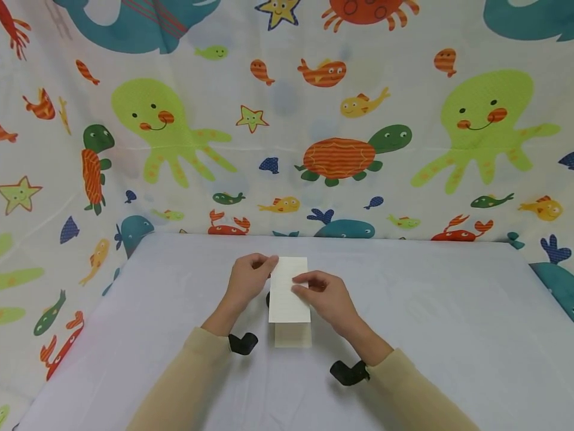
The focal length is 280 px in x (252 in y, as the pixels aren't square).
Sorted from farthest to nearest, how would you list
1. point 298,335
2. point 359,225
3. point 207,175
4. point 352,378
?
point 359,225 → point 207,175 → point 298,335 → point 352,378

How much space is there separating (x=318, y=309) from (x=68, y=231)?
464mm

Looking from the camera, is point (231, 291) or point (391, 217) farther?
point (391, 217)

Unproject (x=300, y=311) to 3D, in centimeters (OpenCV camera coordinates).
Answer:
(2.3, 18.4, 48.4)

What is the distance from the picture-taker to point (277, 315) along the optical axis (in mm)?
482

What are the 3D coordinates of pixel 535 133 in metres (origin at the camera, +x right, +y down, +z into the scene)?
(0.462, -0.168, 0.540)

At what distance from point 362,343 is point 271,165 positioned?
0.42 meters

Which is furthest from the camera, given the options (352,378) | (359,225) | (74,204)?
(359,225)

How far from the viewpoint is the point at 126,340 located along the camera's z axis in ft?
1.89

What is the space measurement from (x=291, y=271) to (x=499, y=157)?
1.585 feet

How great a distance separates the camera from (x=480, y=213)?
0.69 metres

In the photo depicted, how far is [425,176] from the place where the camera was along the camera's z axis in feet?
2.01

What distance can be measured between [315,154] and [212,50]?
0.919 ft

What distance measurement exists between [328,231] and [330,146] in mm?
279

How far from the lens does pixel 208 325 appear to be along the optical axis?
0.43m

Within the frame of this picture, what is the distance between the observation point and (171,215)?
76.4 cm

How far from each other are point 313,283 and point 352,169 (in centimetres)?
28.6

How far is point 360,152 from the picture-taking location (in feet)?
1.93

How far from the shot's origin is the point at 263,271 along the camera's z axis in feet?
1.68

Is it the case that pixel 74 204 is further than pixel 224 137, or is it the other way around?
pixel 224 137

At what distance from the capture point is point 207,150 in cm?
61.2

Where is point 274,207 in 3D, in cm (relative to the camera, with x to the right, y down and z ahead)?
(-3.3, -2.2, 71.8)

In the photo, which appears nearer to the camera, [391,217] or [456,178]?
[456,178]
